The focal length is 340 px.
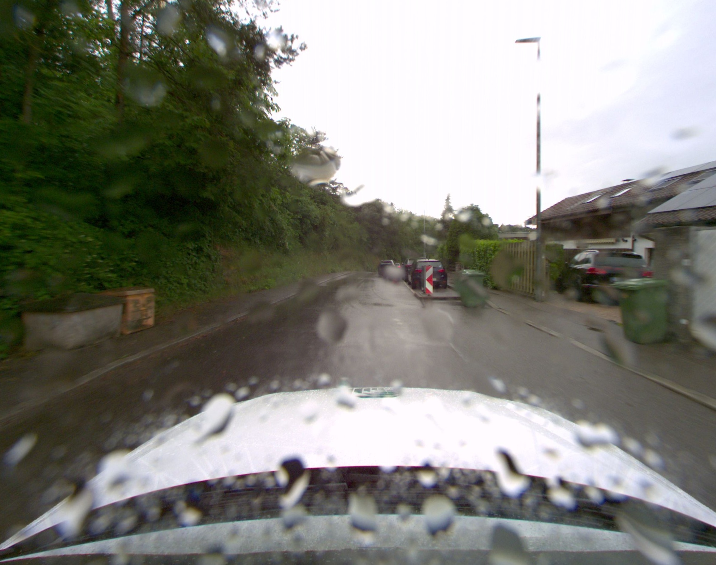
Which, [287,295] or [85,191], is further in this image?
[287,295]

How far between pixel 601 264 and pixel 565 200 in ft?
61.8

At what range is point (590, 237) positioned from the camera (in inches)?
821

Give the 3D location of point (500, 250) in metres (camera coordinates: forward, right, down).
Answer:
(13.69, 5.78, -1.29)

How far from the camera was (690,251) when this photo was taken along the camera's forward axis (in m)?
5.52

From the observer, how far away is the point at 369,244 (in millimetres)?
70919

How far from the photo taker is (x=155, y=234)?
8.94m

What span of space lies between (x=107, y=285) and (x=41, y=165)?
254cm

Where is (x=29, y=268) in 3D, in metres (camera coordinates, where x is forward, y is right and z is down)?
(6.07, -5.67, -0.25)

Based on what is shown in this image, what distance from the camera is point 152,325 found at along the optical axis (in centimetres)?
739

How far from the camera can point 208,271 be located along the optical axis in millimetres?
11953

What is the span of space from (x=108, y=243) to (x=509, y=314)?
380 inches

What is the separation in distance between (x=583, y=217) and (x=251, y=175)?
21.7m

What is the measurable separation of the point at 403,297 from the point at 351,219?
177ft

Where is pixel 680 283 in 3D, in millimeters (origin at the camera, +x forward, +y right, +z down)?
(5548, 5322, 10)

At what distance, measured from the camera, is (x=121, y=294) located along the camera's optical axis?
6696mm

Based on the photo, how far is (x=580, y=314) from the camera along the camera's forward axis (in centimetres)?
821

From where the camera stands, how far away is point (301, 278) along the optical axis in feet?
69.9

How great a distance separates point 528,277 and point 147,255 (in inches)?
442

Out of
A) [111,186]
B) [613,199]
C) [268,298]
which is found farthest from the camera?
[613,199]

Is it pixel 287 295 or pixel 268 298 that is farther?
pixel 287 295

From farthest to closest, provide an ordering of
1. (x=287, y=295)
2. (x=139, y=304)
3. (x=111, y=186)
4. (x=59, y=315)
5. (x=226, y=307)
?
(x=287, y=295) > (x=226, y=307) > (x=111, y=186) > (x=139, y=304) > (x=59, y=315)
